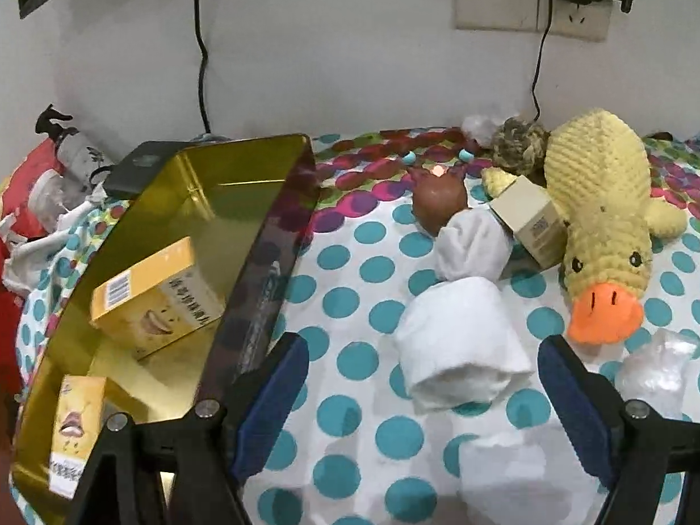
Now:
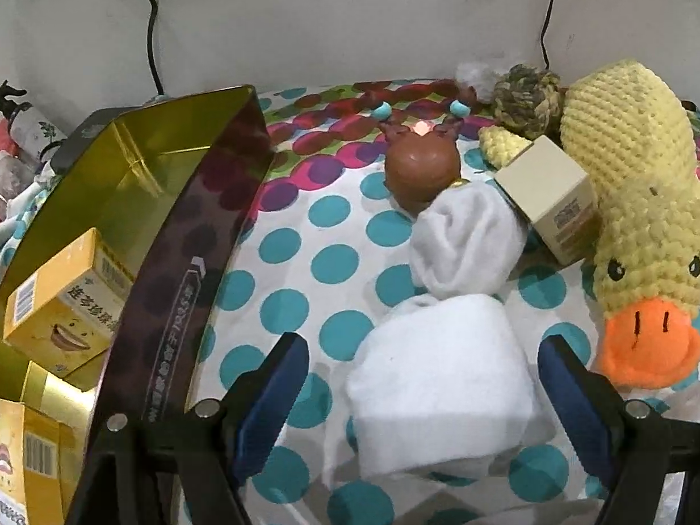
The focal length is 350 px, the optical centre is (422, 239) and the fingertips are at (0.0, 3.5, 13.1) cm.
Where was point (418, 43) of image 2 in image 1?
[431, 97]
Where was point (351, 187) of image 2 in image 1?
[385, 215]
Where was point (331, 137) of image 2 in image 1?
[366, 176]
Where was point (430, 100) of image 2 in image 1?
[442, 146]
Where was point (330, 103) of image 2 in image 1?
[362, 148]
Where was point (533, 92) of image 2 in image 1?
[521, 140]
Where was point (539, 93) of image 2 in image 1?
[526, 140]
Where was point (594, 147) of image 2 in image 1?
[566, 180]
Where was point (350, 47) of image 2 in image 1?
[373, 99]
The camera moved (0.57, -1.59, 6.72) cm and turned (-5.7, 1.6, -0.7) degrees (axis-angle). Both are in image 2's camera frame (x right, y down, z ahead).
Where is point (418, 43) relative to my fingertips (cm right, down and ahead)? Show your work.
Same point in image 1: (431, 97)
Lens distortion: too large to triangulate
Depth by eye ≈ 27.6 cm
Right of the camera ≈ -0.3 cm
Down from the camera ≈ -17.5 cm
Offset = (right, down, depth) − fingertips = (-0.3, -17.5, 27.6) − (0.0, 3.5, 13.1) = (-0.3, -21.0, 14.5) cm
Is that point where the fingertips would close? no
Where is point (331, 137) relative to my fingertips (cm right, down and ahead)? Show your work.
Same point in image 1: (366, 176)
Lens distortion: too large to triangulate
Depth by eye ≈ 23.9 cm
Right of the camera ≈ -6.5 cm
Down from the camera ≈ -7.4 cm
Offset = (right, down, depth) − fingertips = (-6.5, -7.4, 23.9) − (0.0, 3.5, 13.1) = (-6.5, -10.9, 10.8) cm
Is that point where the fingertips would close? no
